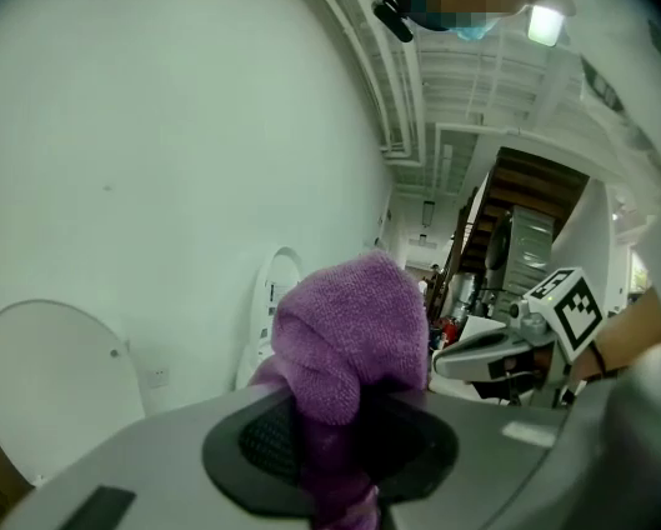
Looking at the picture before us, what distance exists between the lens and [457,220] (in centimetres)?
317.4

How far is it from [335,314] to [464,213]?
3787mm

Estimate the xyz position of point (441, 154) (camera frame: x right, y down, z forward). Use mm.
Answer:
(1293, -1303, 1907)

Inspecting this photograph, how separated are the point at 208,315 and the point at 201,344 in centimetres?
12.6

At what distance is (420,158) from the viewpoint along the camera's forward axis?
6.631 feet

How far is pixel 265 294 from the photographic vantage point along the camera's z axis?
78.8cm

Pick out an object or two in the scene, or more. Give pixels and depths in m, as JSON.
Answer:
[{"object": "purple cloth", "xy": [349, 340], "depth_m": 0.082}]

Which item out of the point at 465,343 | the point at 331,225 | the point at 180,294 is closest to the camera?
the point at 465,343

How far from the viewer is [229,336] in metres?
0.74

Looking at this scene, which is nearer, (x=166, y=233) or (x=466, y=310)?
(x=166, y=233)

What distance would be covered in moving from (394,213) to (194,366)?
11.599ft

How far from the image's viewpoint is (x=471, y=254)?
106.61 inches

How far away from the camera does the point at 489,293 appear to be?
1592mm

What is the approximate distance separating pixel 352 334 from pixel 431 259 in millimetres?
4672

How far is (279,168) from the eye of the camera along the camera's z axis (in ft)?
2.76

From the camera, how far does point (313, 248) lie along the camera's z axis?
1.24 meters

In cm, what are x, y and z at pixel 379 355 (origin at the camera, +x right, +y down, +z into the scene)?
(2.3, 4.2, 8.1)
